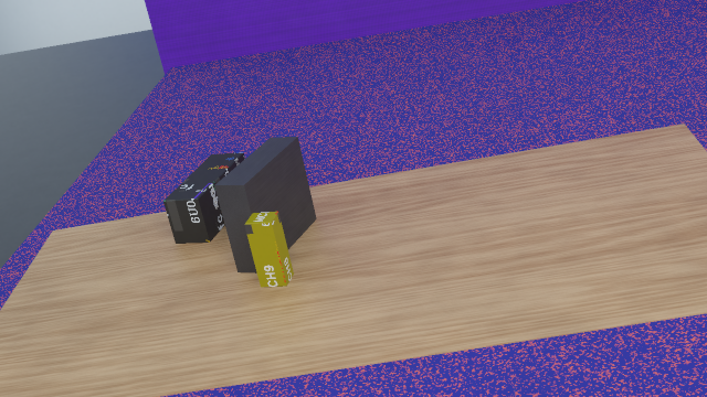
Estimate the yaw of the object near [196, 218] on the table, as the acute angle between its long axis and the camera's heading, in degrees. 22 degrees
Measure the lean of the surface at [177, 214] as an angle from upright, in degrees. 0 degrees
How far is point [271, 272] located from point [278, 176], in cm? 8.7 cm
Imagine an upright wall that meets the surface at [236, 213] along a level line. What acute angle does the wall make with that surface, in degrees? 0 degrees
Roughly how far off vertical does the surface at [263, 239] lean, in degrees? 0 degrees
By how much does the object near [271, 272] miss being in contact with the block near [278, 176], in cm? 0.5 cm
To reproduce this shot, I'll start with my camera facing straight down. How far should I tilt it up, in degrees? 67 degrees
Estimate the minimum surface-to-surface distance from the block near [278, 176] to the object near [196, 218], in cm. 5.4 cm
